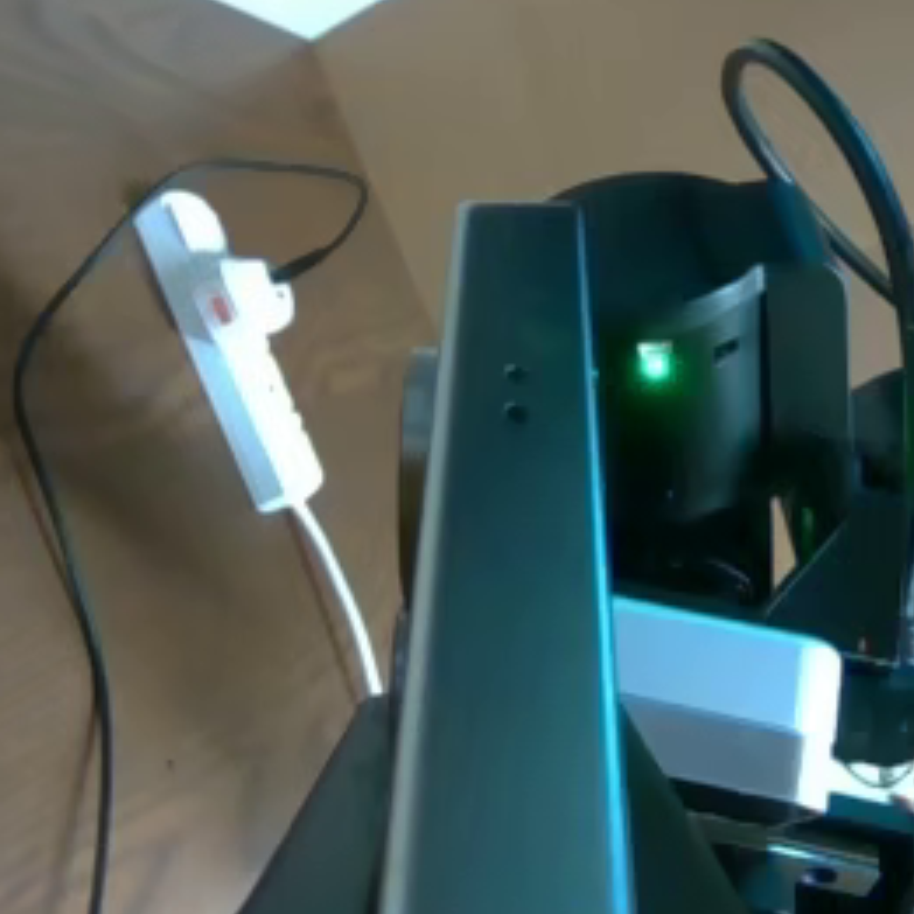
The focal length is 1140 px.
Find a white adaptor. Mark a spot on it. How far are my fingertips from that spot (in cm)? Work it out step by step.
Where the fingertips would meet: pixel (511, 759), depth ≈ 9.5 cm
White adaptor: pixel (229, 306), depth ≈ 68.4 cm
Forward = object depth − fingertip depth = 68.4 − 9.5 = 58.9 cm
Right of the fingertips ≈ -17.5 cm
Down from the fingertips ≈ -6.4 cm
Straight-line distance = √(forward² + right² + down²) = √(58.9² + (-17.5)² + (-6.4)²) = 61.8 cm
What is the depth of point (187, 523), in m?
0.631
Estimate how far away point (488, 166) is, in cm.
107.0
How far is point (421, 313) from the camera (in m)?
1.128
